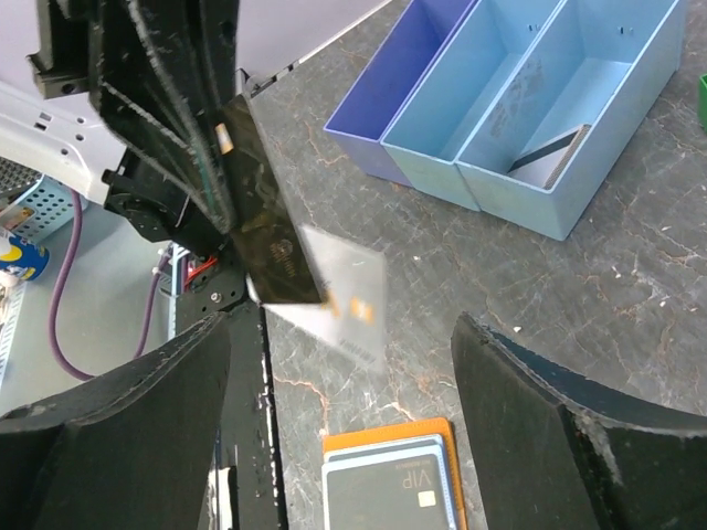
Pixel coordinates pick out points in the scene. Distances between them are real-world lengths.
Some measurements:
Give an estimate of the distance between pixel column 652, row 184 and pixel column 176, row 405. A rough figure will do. Approx. 14 inches
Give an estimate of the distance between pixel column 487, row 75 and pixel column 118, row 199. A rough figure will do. Approx. 14 inches
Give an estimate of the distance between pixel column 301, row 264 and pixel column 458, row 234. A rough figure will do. Approx. 9 inches
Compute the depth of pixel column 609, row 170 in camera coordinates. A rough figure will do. Approx. 14 inches
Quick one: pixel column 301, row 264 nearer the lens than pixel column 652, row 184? Yes
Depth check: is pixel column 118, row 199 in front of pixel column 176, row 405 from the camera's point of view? No
